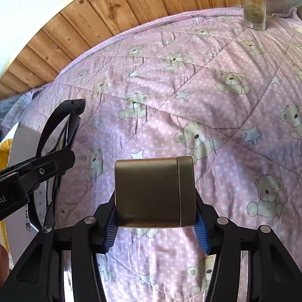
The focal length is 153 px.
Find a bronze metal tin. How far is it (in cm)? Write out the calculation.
Location: (154, 192)
Edges: (114, 194), (195, 191)
Span in pixels = √((195 − 114)² + (194 − 191)²) = 81 px
Real span ≈ 5.1 cm
Depth = focal length × real span ÷ span in pixels = 153 × 5.1 ÷ 81 = 9.6 cm
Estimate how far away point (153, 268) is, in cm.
16.7
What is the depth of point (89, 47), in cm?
39.6
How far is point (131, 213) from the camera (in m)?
0.090
